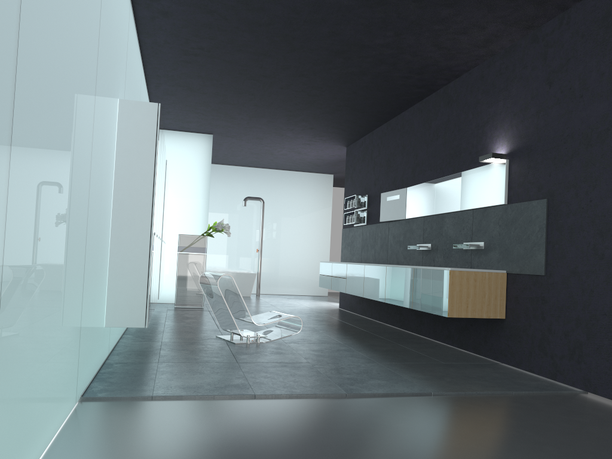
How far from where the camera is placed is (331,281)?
34.3 ft

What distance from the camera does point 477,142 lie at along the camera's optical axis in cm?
696

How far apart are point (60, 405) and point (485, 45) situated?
5.89 m

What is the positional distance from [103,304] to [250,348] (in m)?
2.05

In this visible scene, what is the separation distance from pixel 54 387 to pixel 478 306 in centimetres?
456

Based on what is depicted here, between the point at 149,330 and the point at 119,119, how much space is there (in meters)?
3.34

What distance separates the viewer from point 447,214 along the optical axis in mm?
7572

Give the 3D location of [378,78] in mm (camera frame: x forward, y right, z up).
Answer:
(7733, 1051, 2371)

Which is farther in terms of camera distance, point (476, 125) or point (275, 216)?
point (275, 216)

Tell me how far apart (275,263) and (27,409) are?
44.2 feet

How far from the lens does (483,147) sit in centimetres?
681

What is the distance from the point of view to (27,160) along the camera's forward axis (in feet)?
7.35

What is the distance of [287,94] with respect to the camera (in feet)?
28.5

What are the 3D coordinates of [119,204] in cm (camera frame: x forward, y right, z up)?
(513, -181, 35)

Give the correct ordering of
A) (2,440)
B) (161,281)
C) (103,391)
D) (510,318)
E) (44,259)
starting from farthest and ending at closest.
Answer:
(161,281), (510,318), (103,391), (44,259), (2,440)

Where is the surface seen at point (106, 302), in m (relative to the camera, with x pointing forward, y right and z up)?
(5.09, -1.91, -0.59)

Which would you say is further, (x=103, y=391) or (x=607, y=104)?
(x=607, y=104)

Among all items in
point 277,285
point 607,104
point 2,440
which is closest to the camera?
point 2,440

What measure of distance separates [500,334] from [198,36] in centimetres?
513

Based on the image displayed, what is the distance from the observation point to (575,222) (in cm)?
515

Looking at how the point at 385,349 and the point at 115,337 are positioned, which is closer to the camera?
the point at 115,337

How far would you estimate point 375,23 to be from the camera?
5.96 metres

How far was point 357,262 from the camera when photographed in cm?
1123
